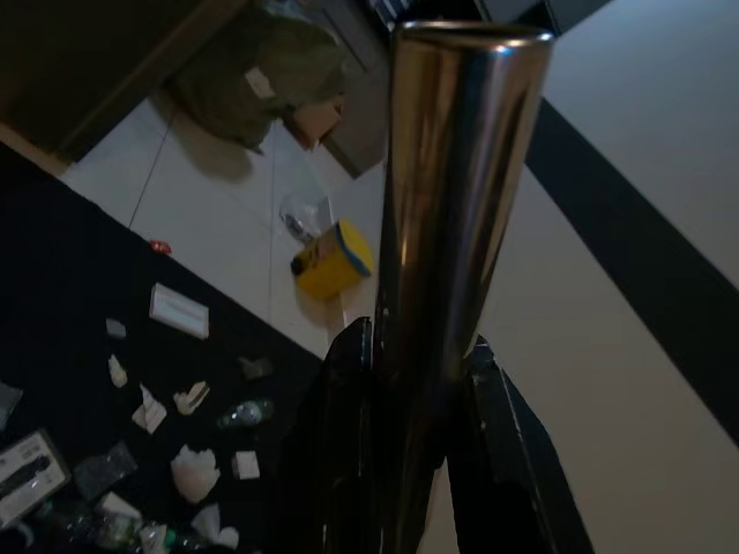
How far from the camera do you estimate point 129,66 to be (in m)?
0.927

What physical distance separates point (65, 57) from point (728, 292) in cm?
147.6

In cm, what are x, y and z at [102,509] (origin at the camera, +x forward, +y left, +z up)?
(72.1, 41.9, -36.3)

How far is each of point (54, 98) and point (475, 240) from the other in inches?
45.63

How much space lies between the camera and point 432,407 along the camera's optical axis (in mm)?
76

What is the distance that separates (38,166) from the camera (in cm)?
97.6

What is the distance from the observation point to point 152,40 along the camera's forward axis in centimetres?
90.9

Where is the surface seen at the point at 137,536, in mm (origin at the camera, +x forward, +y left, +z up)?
(731, 368, -410)

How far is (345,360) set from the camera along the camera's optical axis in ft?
0.257

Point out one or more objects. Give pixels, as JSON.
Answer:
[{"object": "long metal pole", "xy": [445, 231]}]

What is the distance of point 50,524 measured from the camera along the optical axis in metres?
0.658

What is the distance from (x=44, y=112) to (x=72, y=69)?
0.118 m

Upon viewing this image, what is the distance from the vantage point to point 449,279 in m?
0.063

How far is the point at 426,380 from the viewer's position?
0.073 meters
